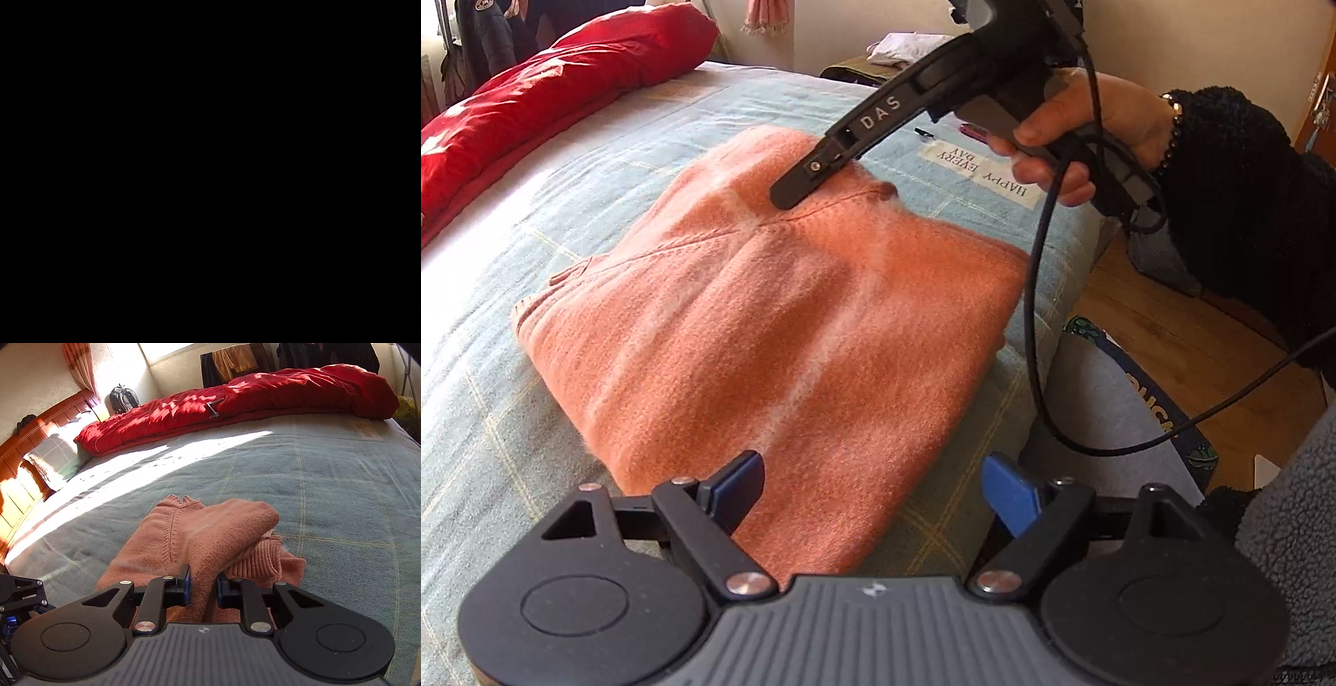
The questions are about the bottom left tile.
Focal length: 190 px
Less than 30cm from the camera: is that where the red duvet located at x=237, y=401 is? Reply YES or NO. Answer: NO
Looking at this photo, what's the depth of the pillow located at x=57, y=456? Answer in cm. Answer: 97.9cm
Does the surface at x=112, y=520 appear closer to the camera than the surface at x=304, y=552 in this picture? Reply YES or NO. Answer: NO
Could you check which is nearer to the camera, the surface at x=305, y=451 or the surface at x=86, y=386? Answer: The surface at x=305, y=451
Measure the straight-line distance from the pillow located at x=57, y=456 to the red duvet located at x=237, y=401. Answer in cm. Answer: 114.0cm
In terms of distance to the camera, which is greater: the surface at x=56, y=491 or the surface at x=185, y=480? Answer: The surface at x=56, y=491
